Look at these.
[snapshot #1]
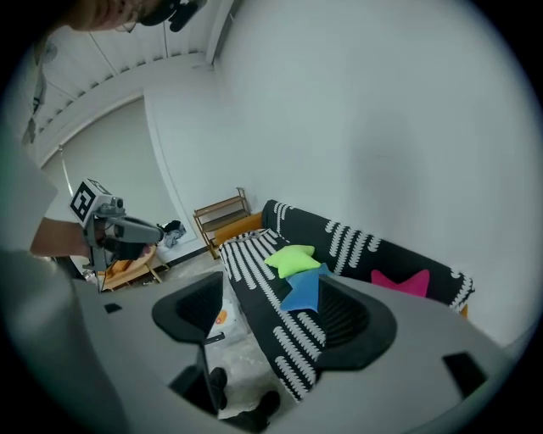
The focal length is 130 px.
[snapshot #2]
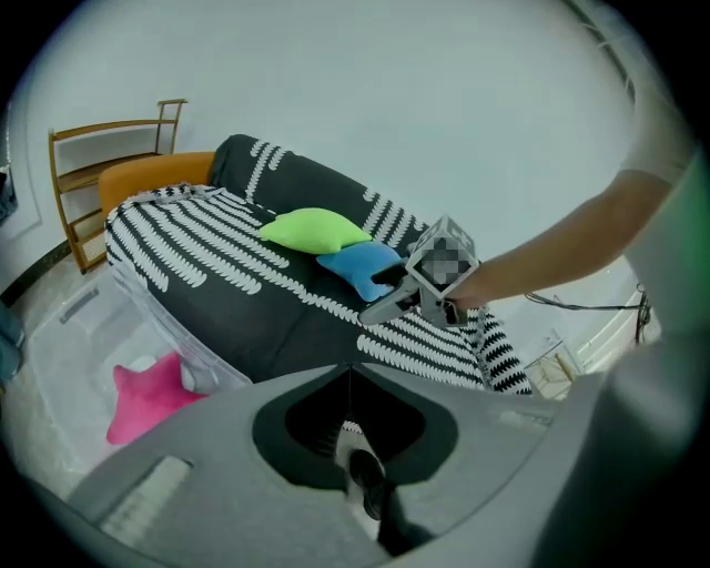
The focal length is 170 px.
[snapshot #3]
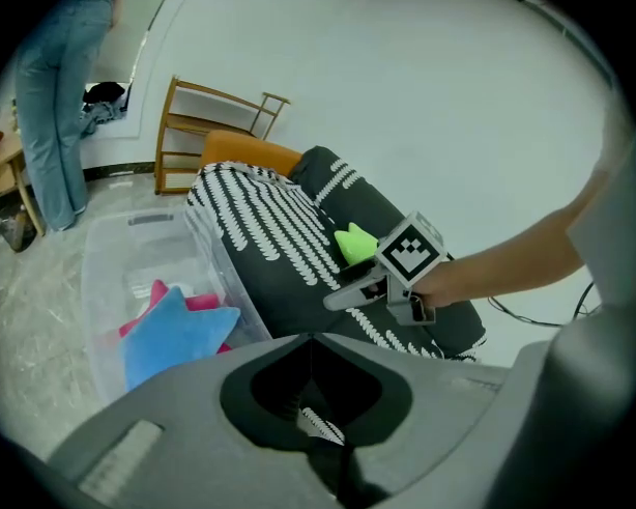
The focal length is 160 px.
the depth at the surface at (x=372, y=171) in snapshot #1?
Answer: 0.445 metres
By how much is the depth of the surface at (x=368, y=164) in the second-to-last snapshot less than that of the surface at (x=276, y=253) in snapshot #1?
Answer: 0.157 metres
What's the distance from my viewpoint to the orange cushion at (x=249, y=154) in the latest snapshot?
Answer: 0.626 metres
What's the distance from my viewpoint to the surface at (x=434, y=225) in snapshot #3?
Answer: 0.712 metres
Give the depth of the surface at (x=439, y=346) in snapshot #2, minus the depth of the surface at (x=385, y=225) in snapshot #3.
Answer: -0.213 metres
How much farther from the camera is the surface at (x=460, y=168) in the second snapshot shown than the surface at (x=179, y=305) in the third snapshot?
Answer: 0.299 metres
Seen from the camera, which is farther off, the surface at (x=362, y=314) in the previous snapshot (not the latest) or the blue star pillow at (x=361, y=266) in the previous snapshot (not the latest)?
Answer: The blue star pillow at (x=361, y=266) in the previous snapshot (not the latest)
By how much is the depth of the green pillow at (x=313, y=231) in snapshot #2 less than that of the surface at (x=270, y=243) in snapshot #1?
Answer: 0.620 metres
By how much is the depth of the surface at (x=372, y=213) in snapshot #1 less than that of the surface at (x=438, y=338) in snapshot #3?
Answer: 0.182 metres
